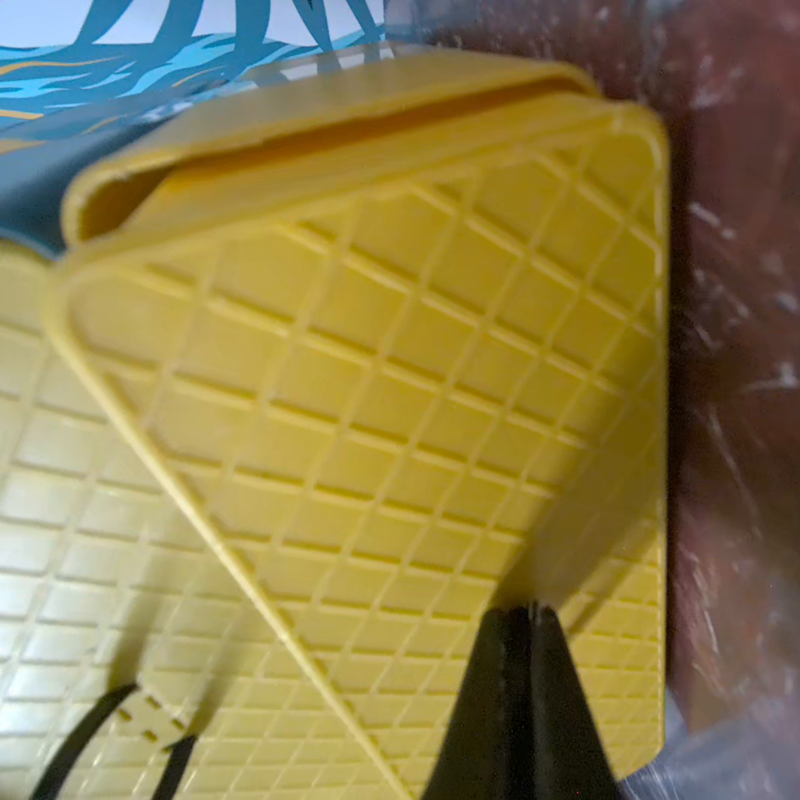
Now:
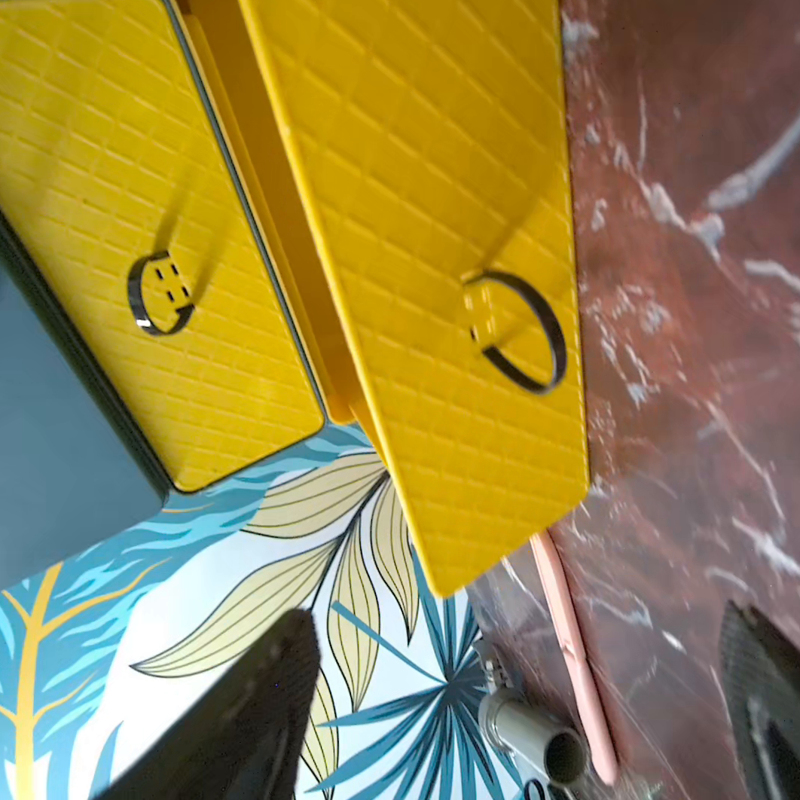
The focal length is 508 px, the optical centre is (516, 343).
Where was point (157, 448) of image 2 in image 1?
out of view
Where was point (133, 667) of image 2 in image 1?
hidden
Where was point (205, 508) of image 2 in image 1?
hidden
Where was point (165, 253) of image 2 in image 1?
[132, 687]
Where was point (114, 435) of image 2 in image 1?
out of view
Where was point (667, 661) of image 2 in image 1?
out of view
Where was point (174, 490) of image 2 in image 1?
out of view
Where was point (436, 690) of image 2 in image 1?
out of view
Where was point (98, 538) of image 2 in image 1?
out of view
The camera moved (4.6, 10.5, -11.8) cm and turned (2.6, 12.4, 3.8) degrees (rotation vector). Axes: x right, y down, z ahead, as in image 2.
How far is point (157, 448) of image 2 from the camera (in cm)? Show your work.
In image 1: out of view, so can't triangulate
Depth ≈ 22.2 cm
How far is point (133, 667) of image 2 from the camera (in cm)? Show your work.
In image 1: hidden, so can't triangulate
Depth ≈ 52.9 cm
